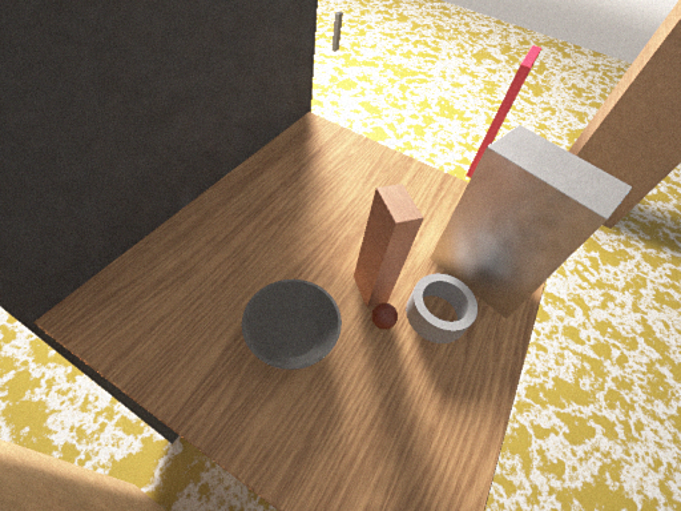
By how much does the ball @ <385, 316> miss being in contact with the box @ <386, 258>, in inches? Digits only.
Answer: 0.4
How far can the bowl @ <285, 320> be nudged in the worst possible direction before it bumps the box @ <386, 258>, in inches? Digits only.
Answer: 2.4
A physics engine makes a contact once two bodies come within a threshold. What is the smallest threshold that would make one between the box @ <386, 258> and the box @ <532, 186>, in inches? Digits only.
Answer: 4.7
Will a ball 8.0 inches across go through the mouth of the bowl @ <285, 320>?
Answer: Nope
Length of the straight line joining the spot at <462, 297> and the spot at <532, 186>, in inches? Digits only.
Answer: 8.3
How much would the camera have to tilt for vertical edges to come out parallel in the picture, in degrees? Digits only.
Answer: 52
